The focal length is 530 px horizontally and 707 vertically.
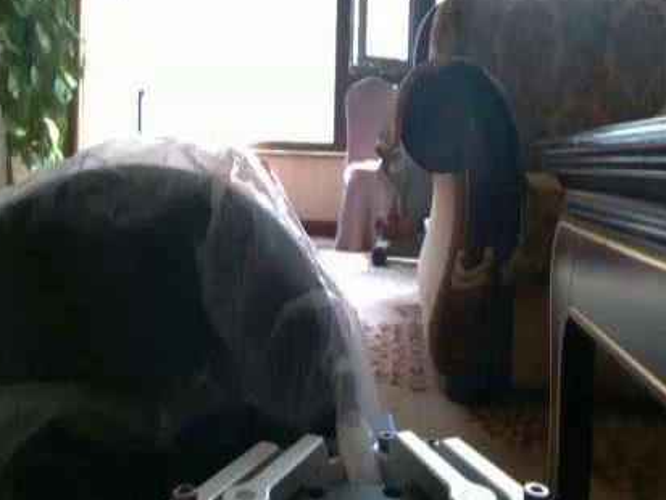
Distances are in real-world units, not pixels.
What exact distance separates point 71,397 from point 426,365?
144.0 centimetres

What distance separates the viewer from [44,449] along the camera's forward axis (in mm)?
208

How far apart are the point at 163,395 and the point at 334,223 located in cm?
368.6

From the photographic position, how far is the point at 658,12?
1760 millimetres

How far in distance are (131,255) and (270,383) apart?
7.1cm

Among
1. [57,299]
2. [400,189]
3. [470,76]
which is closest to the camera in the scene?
[57,299]

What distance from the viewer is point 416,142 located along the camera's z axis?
1.30m

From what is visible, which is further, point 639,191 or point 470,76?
point 470,76

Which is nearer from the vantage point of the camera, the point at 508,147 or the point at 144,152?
the point at 144,152

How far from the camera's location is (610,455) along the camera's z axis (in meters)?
1.14

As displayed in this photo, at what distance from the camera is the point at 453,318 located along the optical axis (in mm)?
1343

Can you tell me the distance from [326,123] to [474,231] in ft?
9.39

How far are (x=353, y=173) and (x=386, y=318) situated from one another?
1.50 metres

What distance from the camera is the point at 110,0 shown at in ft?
12.94

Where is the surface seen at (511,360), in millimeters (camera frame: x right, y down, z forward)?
(444, 206, 1317)

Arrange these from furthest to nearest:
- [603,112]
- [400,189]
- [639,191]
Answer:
[400,189] → [603,112] → [639,191]

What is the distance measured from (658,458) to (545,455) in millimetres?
247

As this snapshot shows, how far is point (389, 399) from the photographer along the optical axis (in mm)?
1346

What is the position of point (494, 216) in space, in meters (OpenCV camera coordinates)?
(0.394, -0.061, 1.302)

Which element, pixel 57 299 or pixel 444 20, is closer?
pixel 57 299

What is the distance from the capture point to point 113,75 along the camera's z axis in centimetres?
397.7

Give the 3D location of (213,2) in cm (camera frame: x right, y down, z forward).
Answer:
(-90.1, -139.7, 392.2)

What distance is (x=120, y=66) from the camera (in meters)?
3.97
